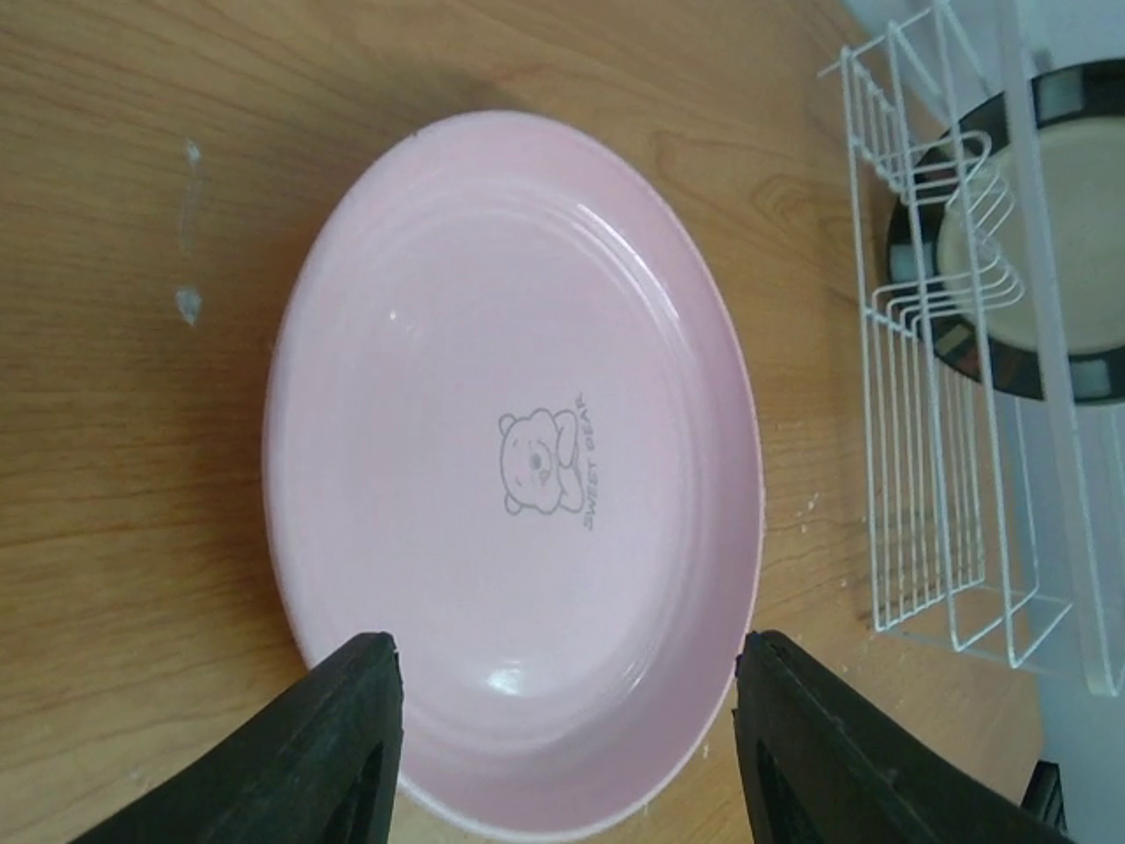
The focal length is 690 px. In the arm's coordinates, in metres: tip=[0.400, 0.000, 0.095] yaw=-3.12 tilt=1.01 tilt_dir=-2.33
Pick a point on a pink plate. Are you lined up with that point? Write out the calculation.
Pink plate: pixel (514, 461)
Going straight down, the gripper lands at: (277, 637)
Gap right in the image ≈ 0.066 m
Gap up in the image ≈ 0.047 m
Image right, in the arm's axes = (cos(yaw), sin(yaw)) = (cos(-3.12), sin(-3.12)) = (-1.000, -0.022)
Image up, in the arm's axes = (-sin(yaw), cos(yaw)) = (0.022, -1.000)
Move = gap right × image right + gap up × image up = 0.066 × (-1.000, -0.022) + 0.047 × (0.022, -1.000) = (-0.065, -0.048) m
Goal = tip + move = (0.400, 0.000) + (-0.065, -0.048) = (0.335, -0.048) m
Length of the move = √((-0.065)² + (-0.048)²) = 0.081 m
Lined up (within 0.02 m)? 0.081 ≥ 0.02, so no
